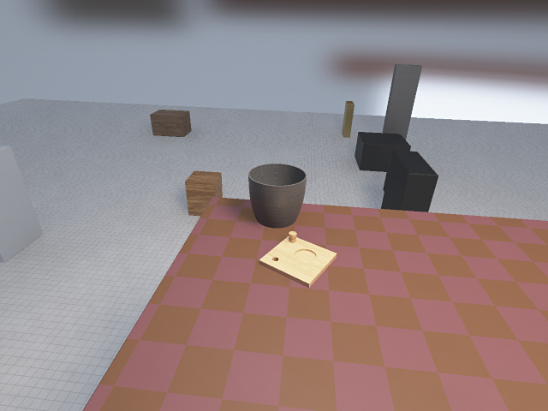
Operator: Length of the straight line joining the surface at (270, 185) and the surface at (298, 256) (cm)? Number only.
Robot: 12.8
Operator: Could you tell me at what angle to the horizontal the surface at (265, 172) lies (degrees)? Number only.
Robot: 89
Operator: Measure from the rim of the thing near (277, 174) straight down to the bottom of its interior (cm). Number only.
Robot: 8.5
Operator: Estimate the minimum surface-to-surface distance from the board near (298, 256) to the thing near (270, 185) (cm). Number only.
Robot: 3.2
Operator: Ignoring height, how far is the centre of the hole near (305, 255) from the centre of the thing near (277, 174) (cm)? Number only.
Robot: 14.0
